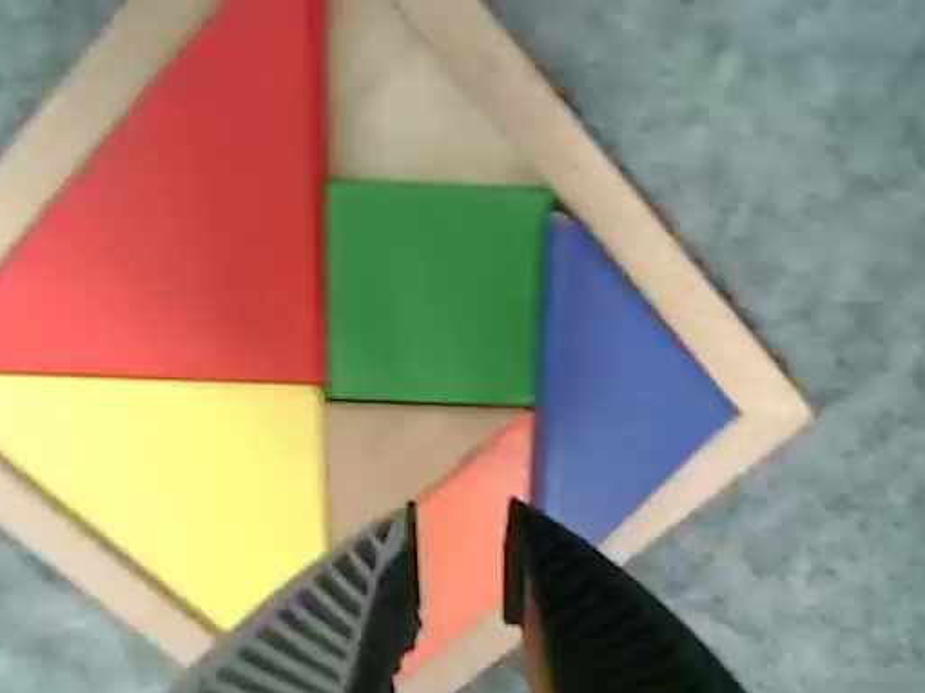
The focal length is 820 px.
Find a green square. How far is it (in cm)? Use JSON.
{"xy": [436, 263], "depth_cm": 13.0}
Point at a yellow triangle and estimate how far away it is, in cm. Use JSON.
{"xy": [198, 476], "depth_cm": 14.6}
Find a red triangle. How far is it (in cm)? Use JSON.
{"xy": [169, 263], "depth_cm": 13.0}
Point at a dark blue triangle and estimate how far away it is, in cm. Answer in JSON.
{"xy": [628, 403], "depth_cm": 13.8}
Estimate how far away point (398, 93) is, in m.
0.124
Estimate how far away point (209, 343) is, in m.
0.135
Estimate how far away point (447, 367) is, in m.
0.136
